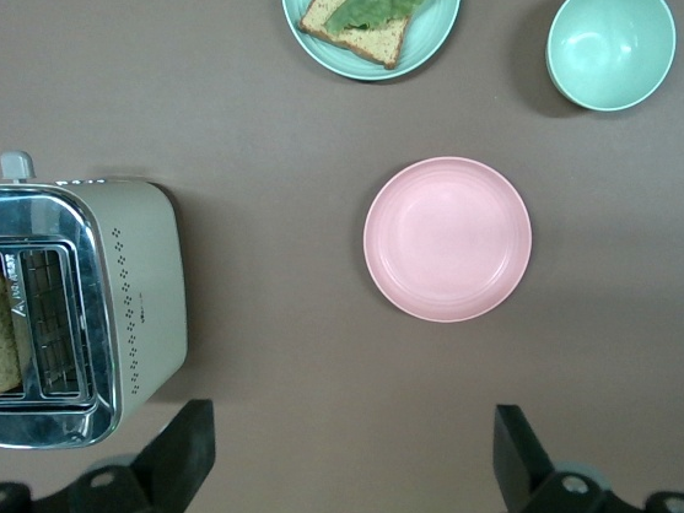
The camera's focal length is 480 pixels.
Prompt: Which half of the frame is the worse place to drop a tool that must not touch the toaster, left or right?
Response: Left

Prompt: Would lifting the plate seen at [447, 227] straight up in the picture leave it on the right side of the image?
Response: Yes

